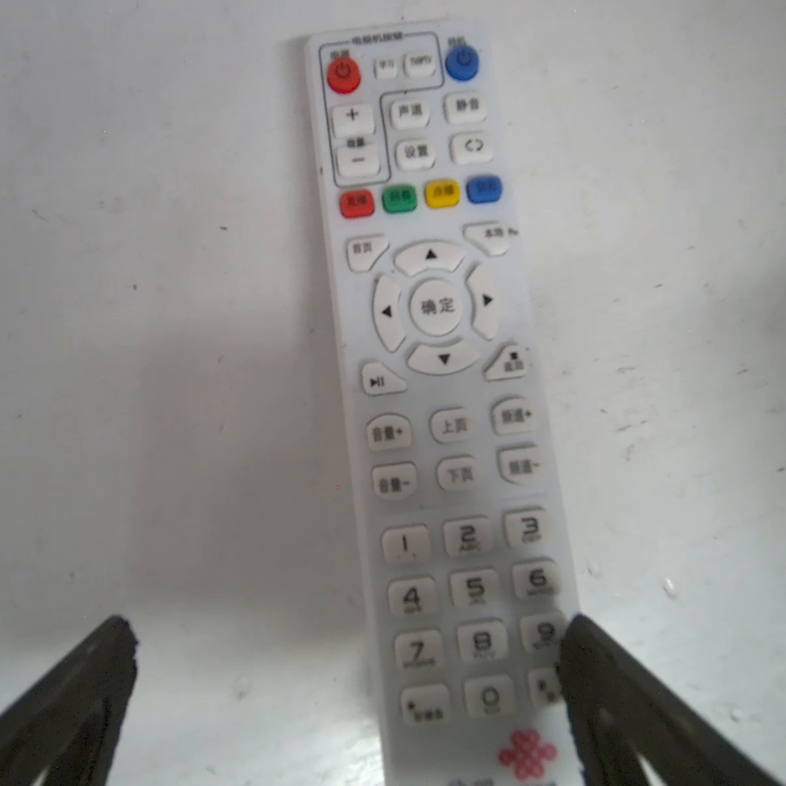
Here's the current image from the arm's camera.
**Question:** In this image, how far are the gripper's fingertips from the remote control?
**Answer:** The fingertips are 31 millimetres from the remote control.

